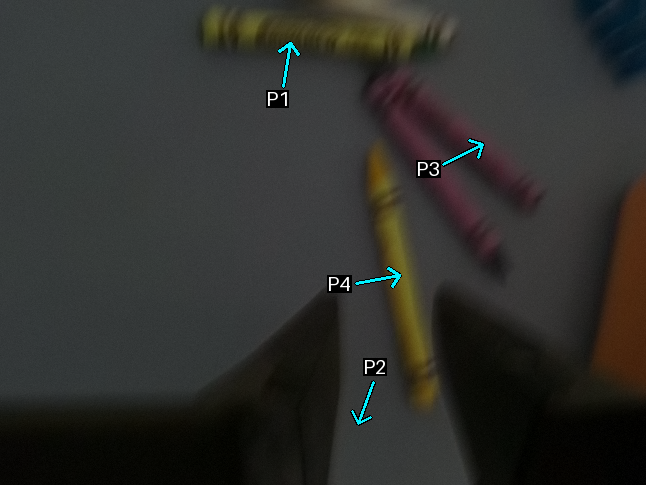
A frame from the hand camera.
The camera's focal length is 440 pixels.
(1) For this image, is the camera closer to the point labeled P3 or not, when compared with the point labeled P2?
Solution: no
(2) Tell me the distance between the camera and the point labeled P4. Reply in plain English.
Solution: In camera coordinates, the point labeled P4 has a depth of 15.3 cm.
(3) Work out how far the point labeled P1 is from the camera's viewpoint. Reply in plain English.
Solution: Seen from the camera, the point labeled P1 lies at a depth of 15.3 cm.
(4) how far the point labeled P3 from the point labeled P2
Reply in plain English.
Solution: The point labeled P3 and the point labeled P2 are 11.4 cm apart.
